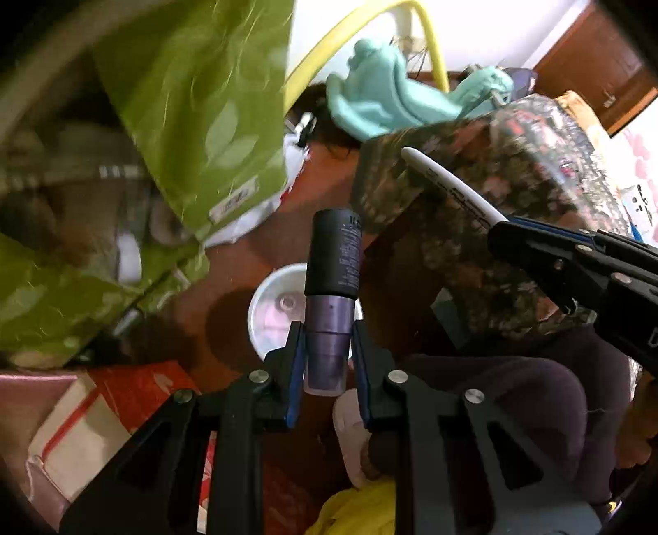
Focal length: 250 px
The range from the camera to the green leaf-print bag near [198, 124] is 0.13m.
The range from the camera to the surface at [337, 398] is 0.55m.
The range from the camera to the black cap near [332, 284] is 0.11m.
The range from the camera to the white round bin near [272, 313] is 0.54m.
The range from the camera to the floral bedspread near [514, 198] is 0.25m.
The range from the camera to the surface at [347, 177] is 0.73m.
